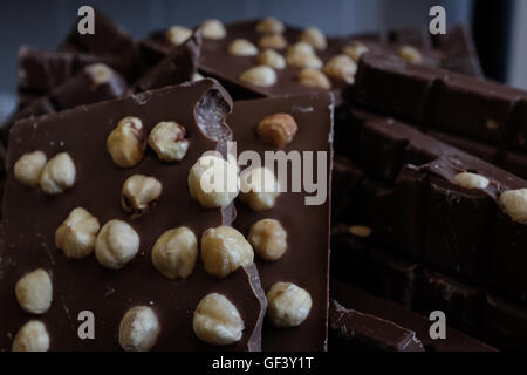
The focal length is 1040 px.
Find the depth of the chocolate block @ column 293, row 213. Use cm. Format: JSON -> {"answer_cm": 29.5}
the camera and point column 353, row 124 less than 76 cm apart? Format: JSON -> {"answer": true}
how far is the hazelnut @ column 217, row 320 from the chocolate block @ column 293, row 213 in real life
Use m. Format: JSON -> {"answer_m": 0.042}
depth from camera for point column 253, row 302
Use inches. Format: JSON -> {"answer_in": 10.7}
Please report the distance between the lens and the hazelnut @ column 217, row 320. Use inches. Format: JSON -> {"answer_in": 10.6}
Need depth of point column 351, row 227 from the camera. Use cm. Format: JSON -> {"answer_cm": 34.4}
